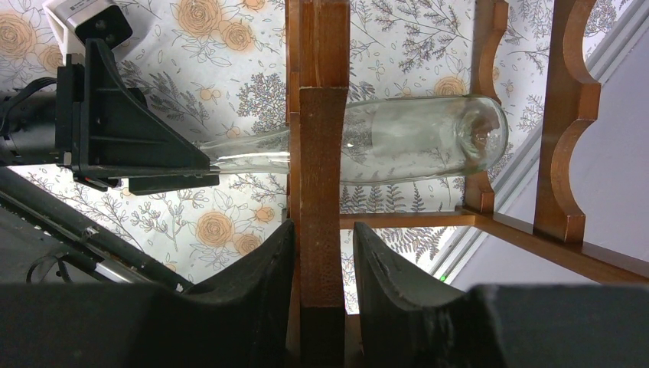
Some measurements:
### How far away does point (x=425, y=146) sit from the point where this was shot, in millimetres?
~335 mm

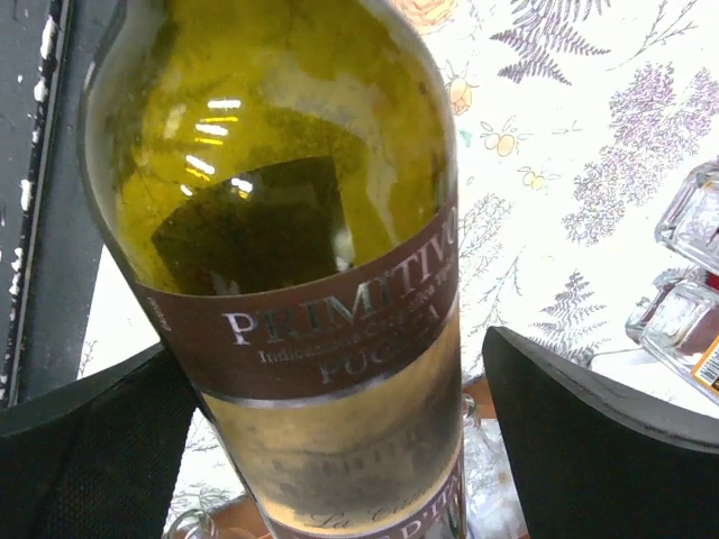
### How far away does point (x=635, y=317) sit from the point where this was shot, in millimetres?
~385 mm

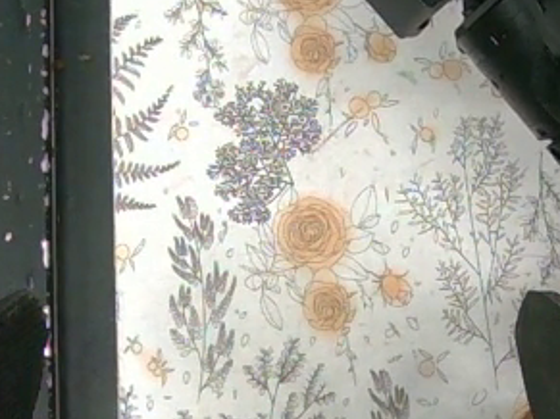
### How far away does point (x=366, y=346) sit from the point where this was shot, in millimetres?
~459 mm

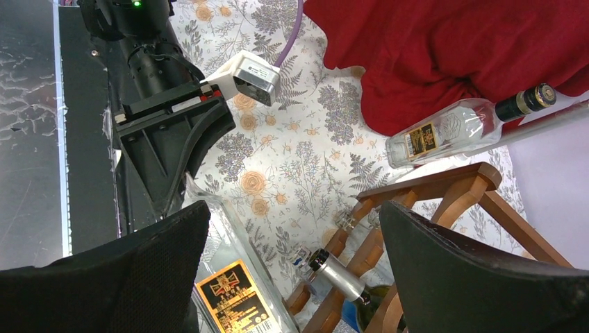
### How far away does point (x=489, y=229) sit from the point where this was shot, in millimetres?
~632 mm

